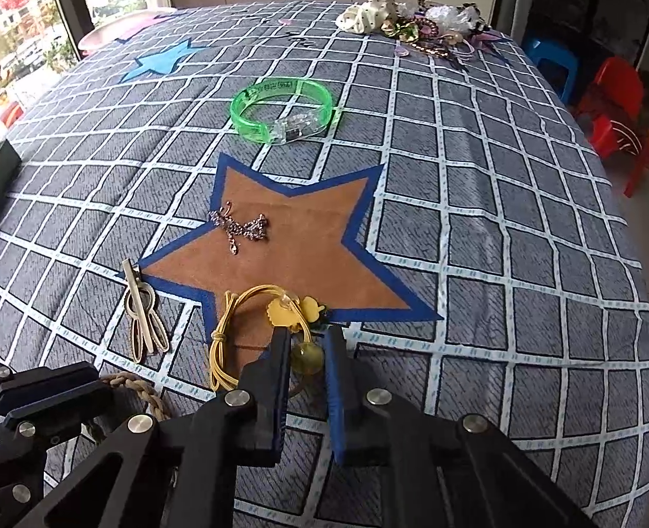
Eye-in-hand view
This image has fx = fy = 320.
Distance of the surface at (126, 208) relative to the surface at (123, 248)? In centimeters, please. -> Approx. 3.2 cm.
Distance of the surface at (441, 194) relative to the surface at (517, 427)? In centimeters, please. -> Approx. 13.6 cm.
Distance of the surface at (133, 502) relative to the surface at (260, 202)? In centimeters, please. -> Approx. 15.6 cm.
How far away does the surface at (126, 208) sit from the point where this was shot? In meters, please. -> Approx. 0.173 m.
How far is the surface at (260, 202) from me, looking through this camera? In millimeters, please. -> Approx. 173 mm.
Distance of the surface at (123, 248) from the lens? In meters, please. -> Approx. 0.157 m.
